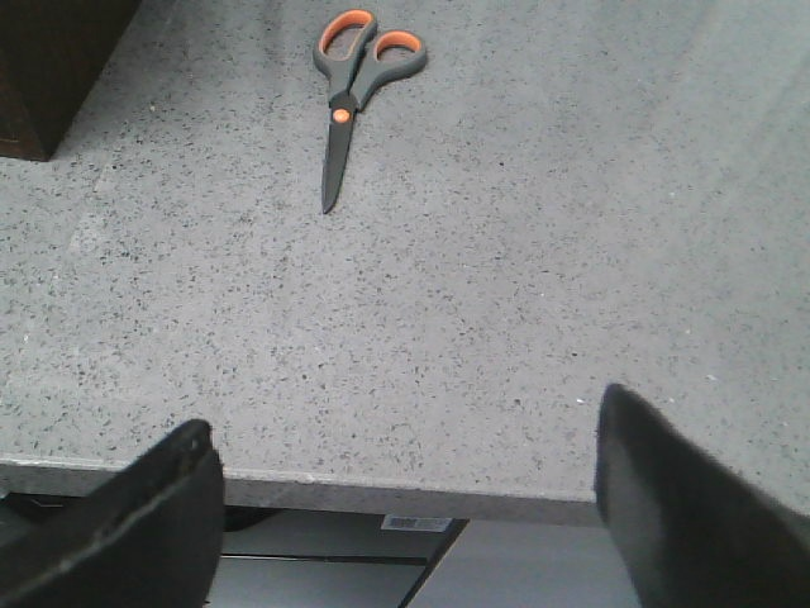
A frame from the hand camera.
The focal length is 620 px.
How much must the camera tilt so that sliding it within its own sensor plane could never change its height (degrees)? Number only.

36

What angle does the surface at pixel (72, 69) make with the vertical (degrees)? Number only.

0

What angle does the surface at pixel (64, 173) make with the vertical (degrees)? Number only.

90

